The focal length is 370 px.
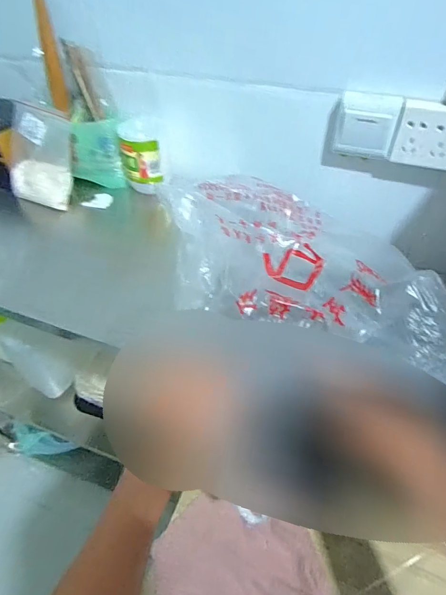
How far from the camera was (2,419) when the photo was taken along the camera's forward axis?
1.334 m

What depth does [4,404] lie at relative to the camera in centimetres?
131.4

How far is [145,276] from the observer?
90.8 centimetres

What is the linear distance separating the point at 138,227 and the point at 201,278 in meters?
0.421

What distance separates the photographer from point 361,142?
1.808 ft

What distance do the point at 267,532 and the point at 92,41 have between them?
32.32 inches

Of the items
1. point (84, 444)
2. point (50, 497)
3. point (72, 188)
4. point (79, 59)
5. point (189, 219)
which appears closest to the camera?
point (189, 219)

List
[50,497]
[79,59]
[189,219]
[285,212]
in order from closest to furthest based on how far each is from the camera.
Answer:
[189,219] < [285,212] < [79,59] < [50,497]

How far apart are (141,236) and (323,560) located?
0.693 metres

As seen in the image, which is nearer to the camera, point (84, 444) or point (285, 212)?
point (285, 212)

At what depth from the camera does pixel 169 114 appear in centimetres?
69.4

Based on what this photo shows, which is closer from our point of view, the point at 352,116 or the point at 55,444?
the point at 352,116

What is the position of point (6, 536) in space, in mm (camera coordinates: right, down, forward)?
(-756, 831, 1392)

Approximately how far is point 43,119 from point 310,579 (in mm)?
825

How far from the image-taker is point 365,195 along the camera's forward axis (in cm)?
66.9

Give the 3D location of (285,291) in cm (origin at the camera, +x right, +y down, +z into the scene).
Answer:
(8.3, -1.1, 48.6)

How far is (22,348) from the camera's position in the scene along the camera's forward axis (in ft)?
2.789

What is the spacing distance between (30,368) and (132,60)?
70.7 centimetres

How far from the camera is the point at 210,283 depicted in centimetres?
47.8

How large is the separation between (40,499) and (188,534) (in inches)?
43.96

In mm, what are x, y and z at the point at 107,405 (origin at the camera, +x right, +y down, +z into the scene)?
(-292, 269, 981)

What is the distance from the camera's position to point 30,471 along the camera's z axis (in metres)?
1.432

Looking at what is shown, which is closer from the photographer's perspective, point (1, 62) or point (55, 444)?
point (1, 62)
